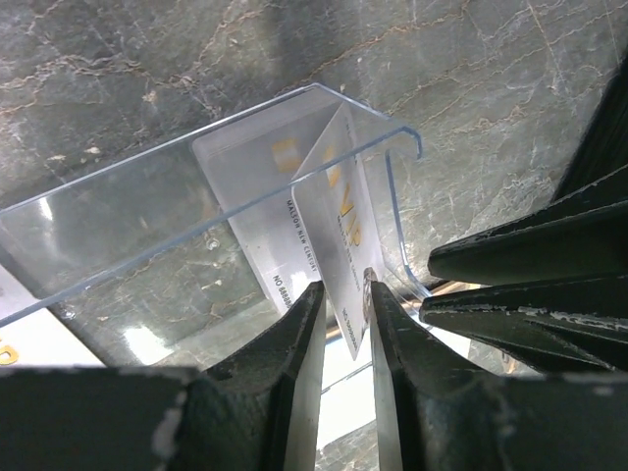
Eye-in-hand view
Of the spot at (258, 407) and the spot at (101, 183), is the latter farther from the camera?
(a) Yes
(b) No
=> a
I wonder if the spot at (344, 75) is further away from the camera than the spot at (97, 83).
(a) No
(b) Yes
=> b
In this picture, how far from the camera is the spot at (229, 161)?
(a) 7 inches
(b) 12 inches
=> a
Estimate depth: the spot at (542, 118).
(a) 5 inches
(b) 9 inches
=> b
